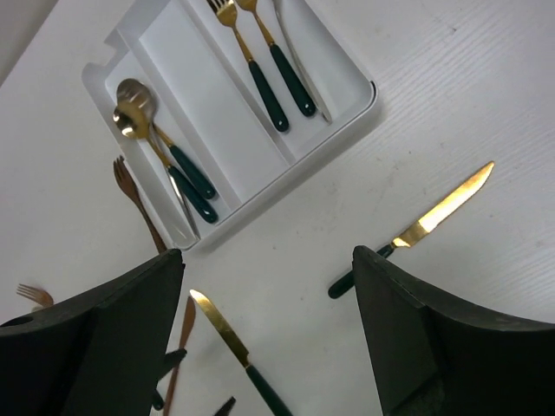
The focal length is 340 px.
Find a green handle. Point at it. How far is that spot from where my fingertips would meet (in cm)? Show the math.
Where the fingertips would meet: pixel (267, 255), depth ≈ 14.9 cm
Green handle: pixel (278, 117), depth ≈ 35.1 cm
Ahead = object depth - fingertip depth = 35.1 - 14.9 = 20.2 cm
Right of the fingertips ≈ 0.5 cm
Down from the fingertips ≈ -11.4 cm
Straight-line distance = √(ahead² + right² + down²) = √(20.2² + 0.5² + (-11.4)²) = 23.2 cm
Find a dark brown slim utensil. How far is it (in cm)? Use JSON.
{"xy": [122, 177], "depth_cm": 45.0}
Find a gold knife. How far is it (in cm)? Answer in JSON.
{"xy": [427, 224], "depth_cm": 31.9}
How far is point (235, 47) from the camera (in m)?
0.370
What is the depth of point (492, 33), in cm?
28.6
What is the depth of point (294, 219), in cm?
36.8
